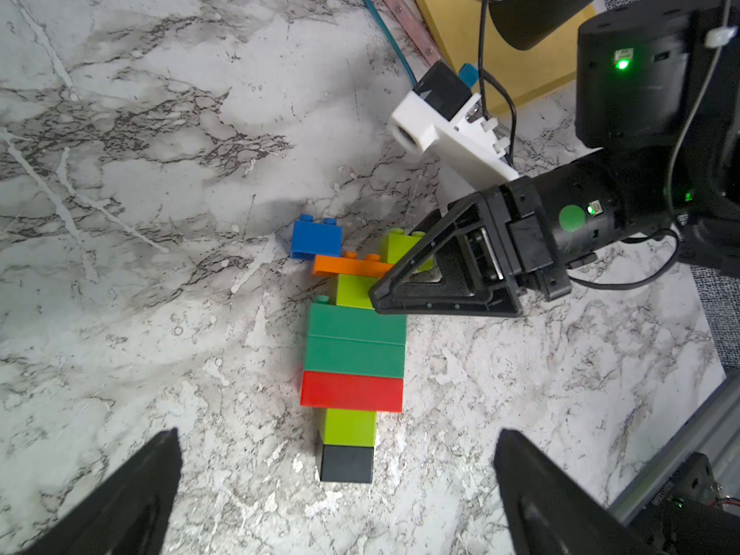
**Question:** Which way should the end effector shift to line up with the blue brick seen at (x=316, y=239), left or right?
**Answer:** In the photo, the blue brick seen at (x=316, y=239) is found to the left of the gripper.

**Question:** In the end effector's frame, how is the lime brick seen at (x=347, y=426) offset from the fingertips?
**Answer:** The fingertips will meet the lime brick seen at (x=347, y=426) after a gripper-frame move of 0.4 inches right, 3.9 inches down and 3.3 inches forward.

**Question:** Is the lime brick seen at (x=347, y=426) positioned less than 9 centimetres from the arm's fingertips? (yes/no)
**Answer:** no

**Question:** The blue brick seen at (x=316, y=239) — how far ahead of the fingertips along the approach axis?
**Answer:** The along-axis distance from the fingertips to the blue brick seen at (x=316, y=239) works out to 5.8 inches.

